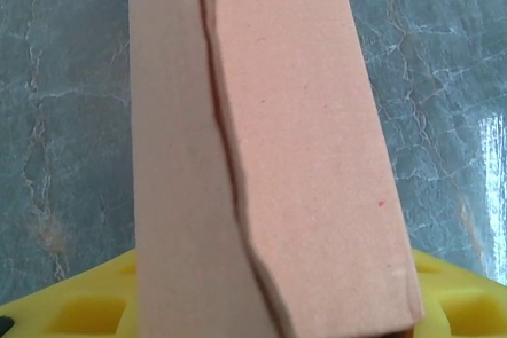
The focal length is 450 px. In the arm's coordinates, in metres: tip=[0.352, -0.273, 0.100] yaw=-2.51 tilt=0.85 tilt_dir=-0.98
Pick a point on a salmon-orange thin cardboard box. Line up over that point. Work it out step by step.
Salmon-orange thin cardboard box: at (287, 115)
Going straight down, the gripper lands at: (276, 271)
Error right in the image ≈ 0.000 m
Error up in the image ≈ 0.017 m
Image right, in the arm's axes = (cos(yaw), sin(yaw)) = (cos(-2.51), sin(-2.51)) = (-0.807, -0.590)
Image up, in the arm's axes = (-sin(yaw), cos(yaw)) = (0.590, -0.807)
Move = error right × image right + error up × image up = 0.000 × (-0.807, -0.590) + 0.017 × (0.590, -0.807) = (0.010, -0.014) m
New position = tip + move = (0.352, -0.273) + (0.010, -0.014) = (0.362, -0.287) m
Length of the move = √(0.010² + (-0.014)²) = 0.017 m
Lined up already (within 0.02 m)? 0.017 < 0.02, so yes
